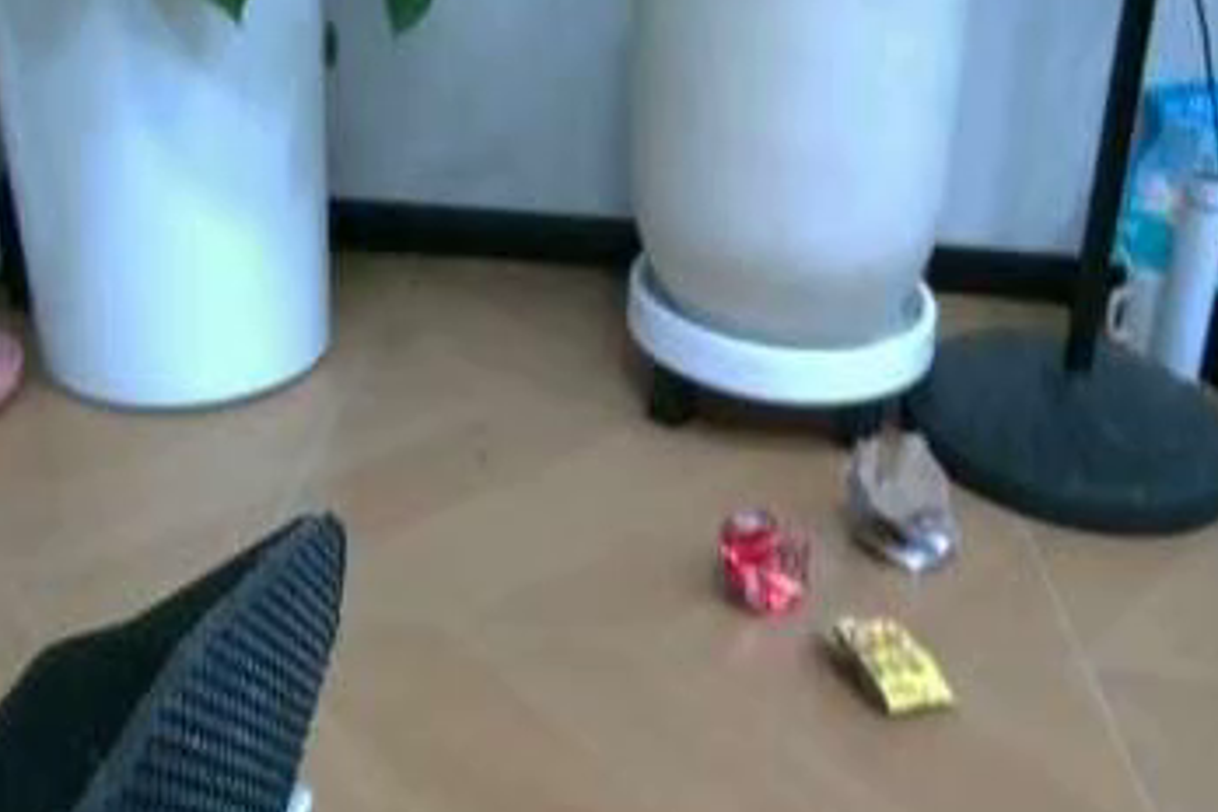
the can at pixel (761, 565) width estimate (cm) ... 8.9
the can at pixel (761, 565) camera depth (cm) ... 109.5
